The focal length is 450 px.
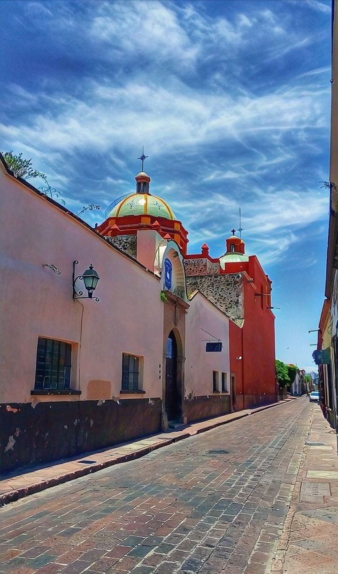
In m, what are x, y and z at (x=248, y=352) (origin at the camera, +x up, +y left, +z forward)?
(-4.19, -5.09, 29.06)

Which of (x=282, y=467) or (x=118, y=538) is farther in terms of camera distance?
(x=282, y=467)

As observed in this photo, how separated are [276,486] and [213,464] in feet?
6.00

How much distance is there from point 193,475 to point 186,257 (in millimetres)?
23206

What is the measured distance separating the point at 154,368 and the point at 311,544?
932cm

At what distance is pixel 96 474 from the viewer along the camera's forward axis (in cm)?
763

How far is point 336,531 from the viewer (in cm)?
469

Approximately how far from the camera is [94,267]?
995cm

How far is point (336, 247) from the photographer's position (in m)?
8.84

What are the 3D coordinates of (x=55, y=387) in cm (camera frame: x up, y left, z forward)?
(-186, 210, 838)

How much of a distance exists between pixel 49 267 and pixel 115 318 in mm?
2994

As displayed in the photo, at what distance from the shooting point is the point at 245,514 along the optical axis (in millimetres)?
5395

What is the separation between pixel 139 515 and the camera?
17.0ft

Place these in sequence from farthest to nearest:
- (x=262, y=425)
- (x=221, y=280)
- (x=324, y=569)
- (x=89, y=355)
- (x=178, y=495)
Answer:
(x=221, y=280)
(x=262, y=425)
(x=89, y=355)
(x=178, y=495)
(x=324, y=569)

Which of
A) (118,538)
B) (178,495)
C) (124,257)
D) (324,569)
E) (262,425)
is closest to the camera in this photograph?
(324,569)

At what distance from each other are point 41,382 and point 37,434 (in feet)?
2.92

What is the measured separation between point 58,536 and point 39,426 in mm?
3327

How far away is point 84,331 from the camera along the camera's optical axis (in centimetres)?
933

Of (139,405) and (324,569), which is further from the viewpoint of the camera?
(139,405)

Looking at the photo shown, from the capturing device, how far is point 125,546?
4199 millimetres

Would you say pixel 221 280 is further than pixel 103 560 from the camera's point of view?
Yes

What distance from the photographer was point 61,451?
8.20 meters

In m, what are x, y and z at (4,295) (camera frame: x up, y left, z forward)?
(-0.13, 2.52, 6.97)
